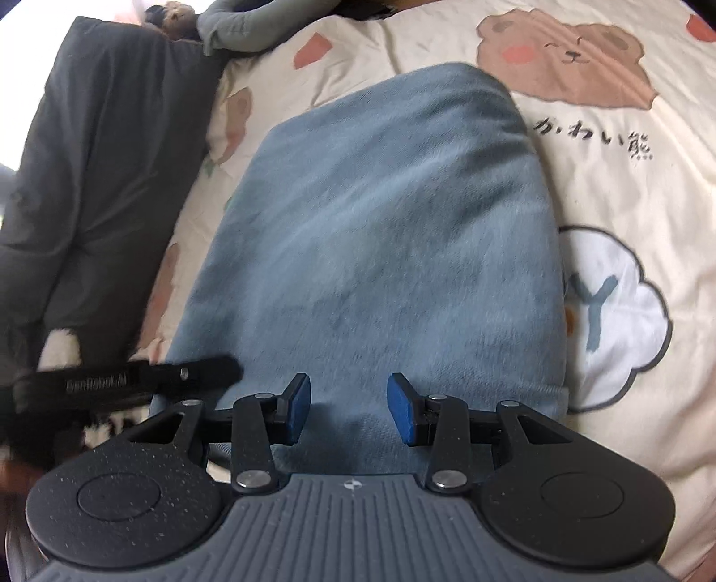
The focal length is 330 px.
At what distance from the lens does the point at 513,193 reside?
6.59 inches

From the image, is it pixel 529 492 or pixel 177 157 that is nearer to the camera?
pixel 529 492

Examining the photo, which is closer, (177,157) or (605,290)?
(605,290)

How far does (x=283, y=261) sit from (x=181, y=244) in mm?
383

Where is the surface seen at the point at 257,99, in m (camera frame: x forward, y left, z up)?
(0.449, 0.158, 0.329)

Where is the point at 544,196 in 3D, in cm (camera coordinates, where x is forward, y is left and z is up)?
(16.5, -11.0, 6.2)

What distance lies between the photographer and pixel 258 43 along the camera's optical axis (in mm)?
437

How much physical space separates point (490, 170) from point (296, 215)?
0.134m

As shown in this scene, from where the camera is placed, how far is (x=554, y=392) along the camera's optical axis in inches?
5.26

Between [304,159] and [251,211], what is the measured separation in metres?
0.059

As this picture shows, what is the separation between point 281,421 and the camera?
3.46 inches

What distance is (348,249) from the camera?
194 millimetres

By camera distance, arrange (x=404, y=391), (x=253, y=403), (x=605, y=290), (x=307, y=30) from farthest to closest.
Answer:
(x=307, y=30) → (x=605, y=290) → (x=404, y=391) → (x=253, y=403)

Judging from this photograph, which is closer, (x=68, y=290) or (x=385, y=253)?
(x=385, y=253)

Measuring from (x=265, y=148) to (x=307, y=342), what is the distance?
185mm

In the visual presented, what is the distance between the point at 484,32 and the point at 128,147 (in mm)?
584

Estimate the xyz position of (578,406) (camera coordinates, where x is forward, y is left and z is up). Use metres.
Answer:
(0.143, -0.120, -0.055)

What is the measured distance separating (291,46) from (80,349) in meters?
0.645

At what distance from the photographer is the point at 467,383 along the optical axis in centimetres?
14.7

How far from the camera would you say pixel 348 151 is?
8.46 inches

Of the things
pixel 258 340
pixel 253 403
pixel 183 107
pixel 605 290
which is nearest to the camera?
pixel 253 403

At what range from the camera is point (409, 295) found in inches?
6.93

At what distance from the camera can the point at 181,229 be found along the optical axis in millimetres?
524
